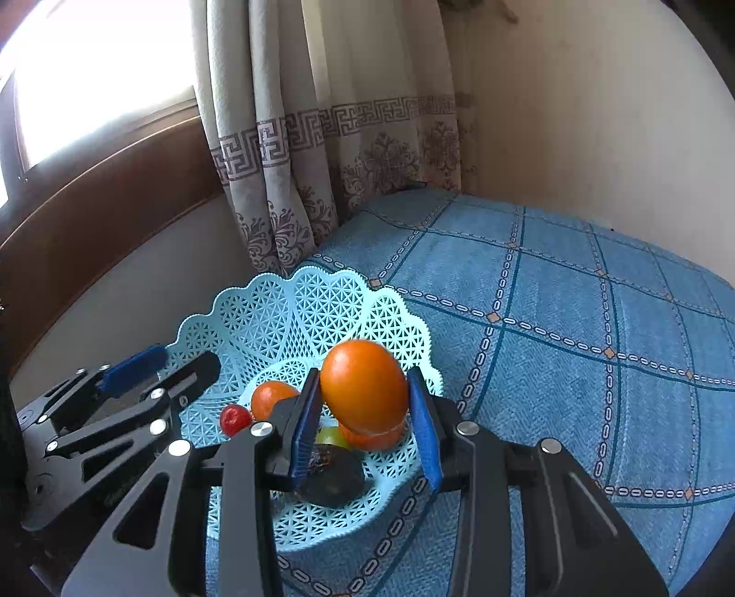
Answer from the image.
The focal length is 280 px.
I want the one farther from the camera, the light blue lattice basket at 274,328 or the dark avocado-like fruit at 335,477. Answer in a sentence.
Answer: Between the light blue lattice basket at 274,328 and the dark avocado-like fruit at 335,477, the greater distance from the camera belongs to the light blue lattice basket.
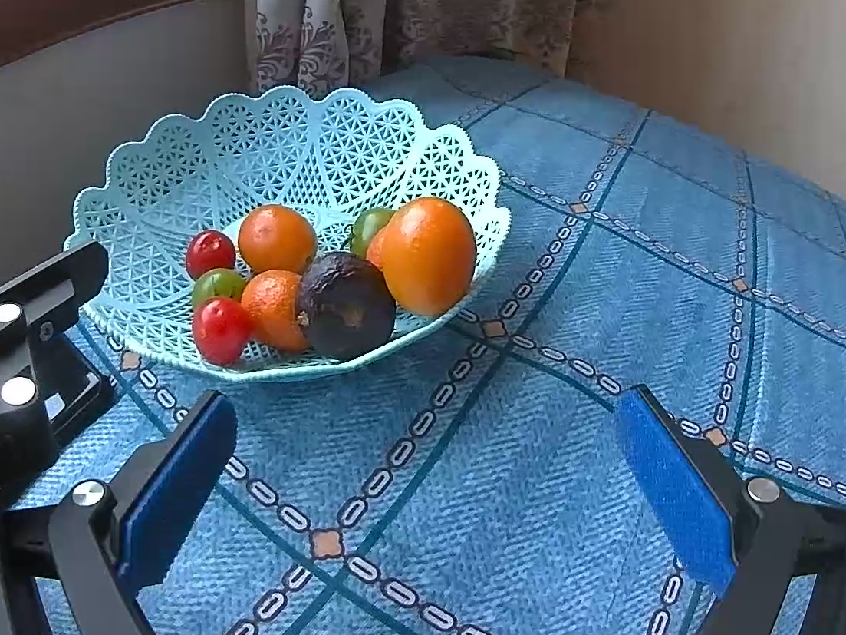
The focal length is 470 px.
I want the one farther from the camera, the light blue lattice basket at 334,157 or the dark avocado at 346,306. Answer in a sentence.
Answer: Between the light blue lattice basket at 334,157 and the dark avocado at 346,306, the greater distance from the camera belongs to the light blue lattice basket.
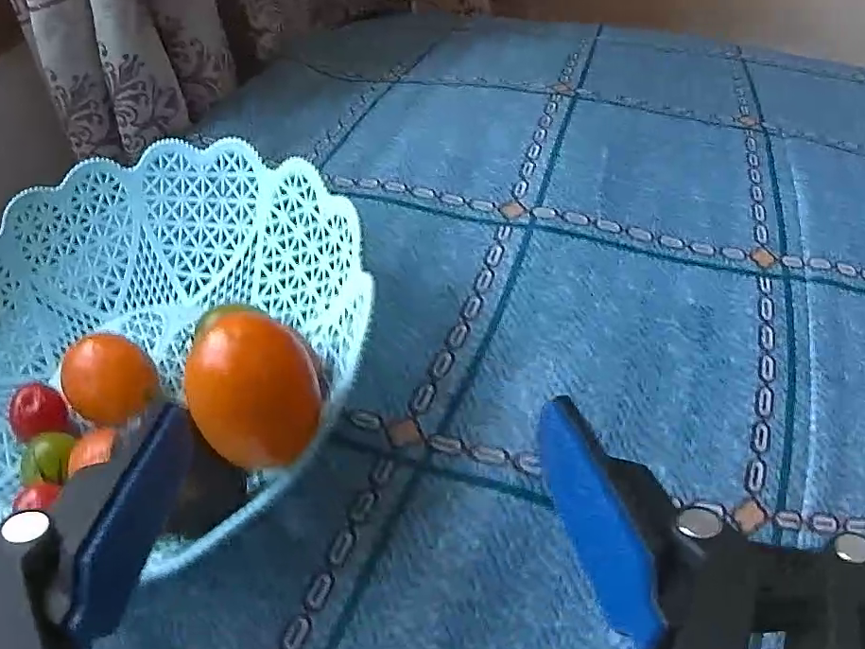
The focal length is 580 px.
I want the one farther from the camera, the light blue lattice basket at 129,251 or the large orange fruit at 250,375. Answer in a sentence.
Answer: Between the light blue lattice basket at 129,251 and the large orange fruit at 250,375, the greater distance from the camera belongs to the light blue lattice basket.
